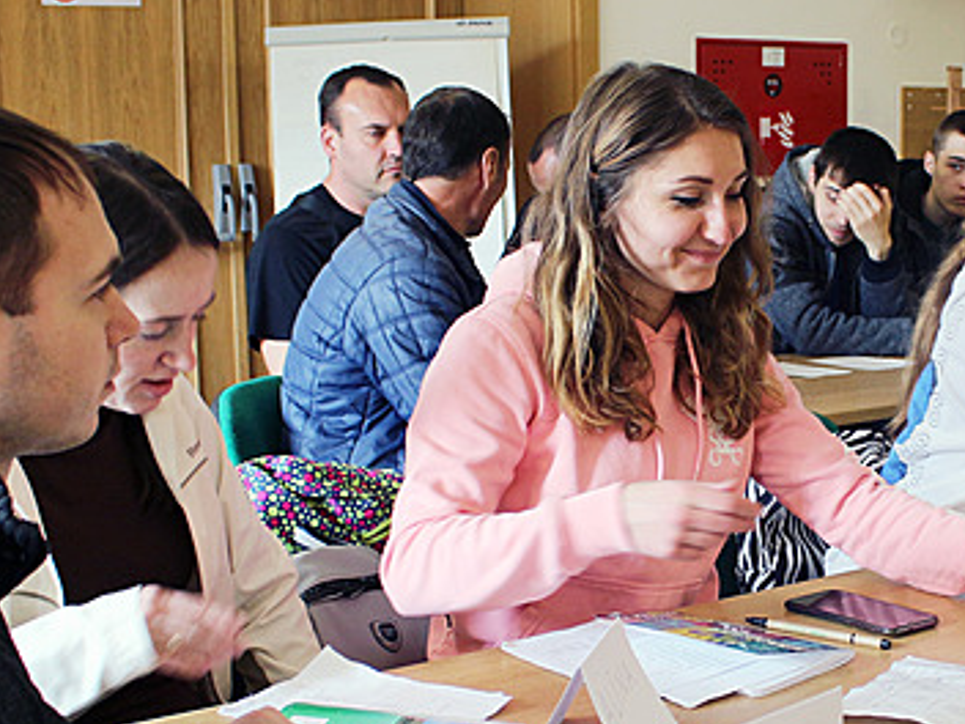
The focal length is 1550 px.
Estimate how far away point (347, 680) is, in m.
1.615
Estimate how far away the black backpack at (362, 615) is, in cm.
234.8
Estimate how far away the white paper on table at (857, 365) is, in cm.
450.0
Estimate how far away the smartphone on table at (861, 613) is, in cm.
187.3
